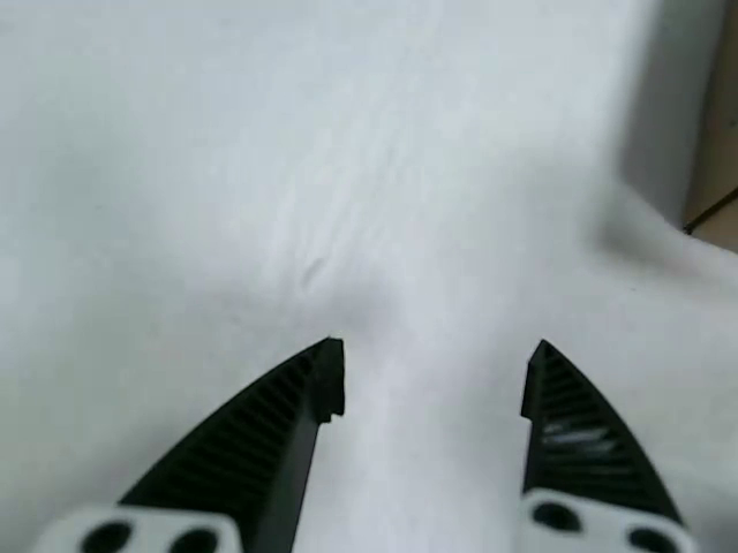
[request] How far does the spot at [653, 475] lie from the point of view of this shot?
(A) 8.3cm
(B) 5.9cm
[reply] A
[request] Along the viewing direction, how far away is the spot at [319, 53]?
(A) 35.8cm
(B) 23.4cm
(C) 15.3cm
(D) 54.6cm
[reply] B
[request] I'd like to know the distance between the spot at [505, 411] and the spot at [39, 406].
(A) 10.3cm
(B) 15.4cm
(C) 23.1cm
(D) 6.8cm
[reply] B
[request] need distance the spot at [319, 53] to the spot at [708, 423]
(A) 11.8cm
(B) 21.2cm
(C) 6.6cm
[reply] B
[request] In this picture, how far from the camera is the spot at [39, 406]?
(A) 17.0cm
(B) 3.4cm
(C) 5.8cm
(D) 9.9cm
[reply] A
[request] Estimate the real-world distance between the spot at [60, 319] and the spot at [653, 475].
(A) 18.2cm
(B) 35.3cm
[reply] A
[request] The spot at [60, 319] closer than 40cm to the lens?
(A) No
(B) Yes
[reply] B
